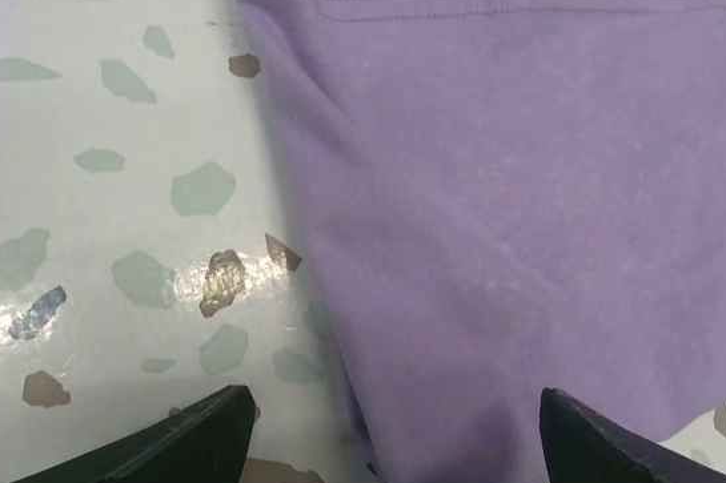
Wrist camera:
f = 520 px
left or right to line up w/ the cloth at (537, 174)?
Should be right.

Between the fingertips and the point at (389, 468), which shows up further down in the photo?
In the photo, the point at (389, 468) appears further down.

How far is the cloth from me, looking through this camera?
Somewhere near 8.1 inches.

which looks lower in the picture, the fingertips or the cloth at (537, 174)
In the picture, the fingertips appear lower than the cloth at (537, 174).

